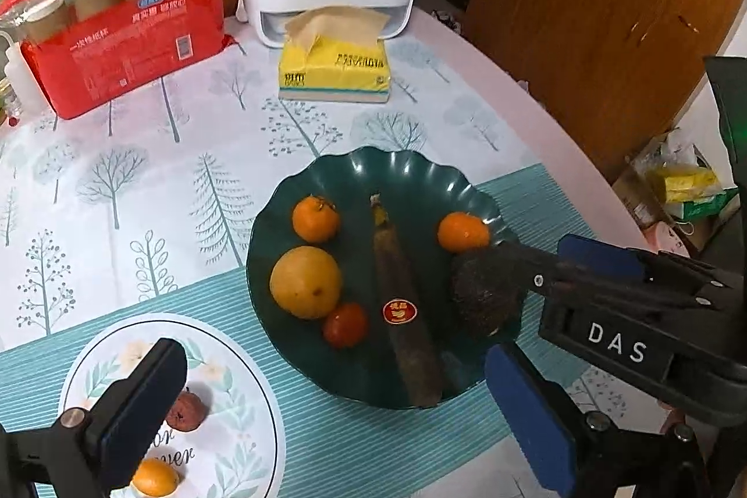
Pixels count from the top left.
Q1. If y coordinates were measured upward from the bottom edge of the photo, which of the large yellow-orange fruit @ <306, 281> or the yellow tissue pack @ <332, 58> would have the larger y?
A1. the yellow tissue pack

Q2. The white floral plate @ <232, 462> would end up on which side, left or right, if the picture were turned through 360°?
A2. left

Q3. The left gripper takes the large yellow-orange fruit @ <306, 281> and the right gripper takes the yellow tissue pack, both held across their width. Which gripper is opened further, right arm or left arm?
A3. right arm

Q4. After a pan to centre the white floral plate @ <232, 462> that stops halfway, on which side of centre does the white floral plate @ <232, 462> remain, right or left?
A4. left

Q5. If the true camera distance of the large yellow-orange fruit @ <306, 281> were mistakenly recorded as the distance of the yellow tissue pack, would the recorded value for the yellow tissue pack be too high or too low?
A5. too low

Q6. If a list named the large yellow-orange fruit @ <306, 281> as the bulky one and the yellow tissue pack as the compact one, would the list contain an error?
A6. yes

